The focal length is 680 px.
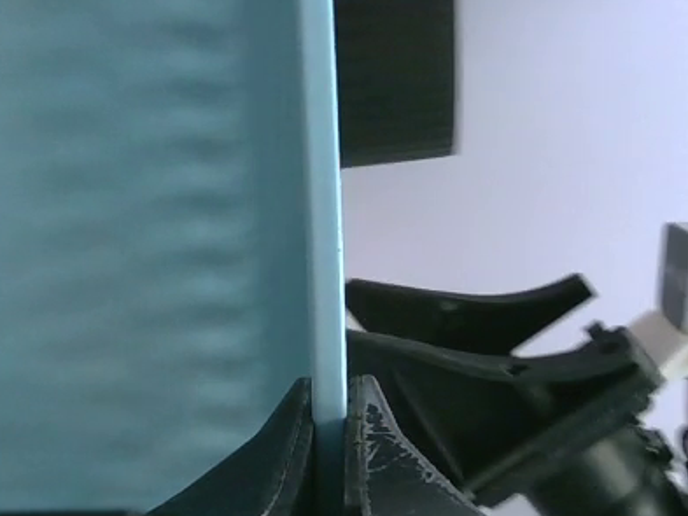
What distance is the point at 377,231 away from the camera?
622 mm

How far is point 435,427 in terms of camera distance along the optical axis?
0.252m

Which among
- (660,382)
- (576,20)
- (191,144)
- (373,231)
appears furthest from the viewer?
(373,231)

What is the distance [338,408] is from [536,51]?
512mm

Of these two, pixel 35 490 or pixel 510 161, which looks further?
pixel 510 161

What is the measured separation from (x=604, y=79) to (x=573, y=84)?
27 millimetres

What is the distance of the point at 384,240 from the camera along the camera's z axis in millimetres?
625

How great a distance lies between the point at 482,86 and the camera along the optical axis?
57.2cm

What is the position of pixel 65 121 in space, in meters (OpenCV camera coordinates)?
(-0.073, -0.036, 0.183)

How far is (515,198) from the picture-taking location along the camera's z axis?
23.75 inches

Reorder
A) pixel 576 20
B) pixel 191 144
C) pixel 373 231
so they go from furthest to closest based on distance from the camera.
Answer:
pixel 373 231
pixel 576 20
pixel 191 144

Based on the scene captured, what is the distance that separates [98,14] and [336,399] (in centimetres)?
12.5

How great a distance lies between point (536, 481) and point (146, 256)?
17.1 cm

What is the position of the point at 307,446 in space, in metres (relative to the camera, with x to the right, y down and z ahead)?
(-0.005, 0.028, 0.101)

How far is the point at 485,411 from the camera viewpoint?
0.802 feet

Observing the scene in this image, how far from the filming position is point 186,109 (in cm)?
18.3

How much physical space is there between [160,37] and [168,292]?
0.067 meters

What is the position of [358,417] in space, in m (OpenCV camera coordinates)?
(0.002, 0.027, 0.114)

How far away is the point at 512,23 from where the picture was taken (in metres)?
0.554

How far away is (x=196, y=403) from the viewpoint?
18.9cm

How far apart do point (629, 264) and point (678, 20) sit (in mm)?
213

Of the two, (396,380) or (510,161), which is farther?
(510,161)

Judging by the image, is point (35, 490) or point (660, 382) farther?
point (660, 382)
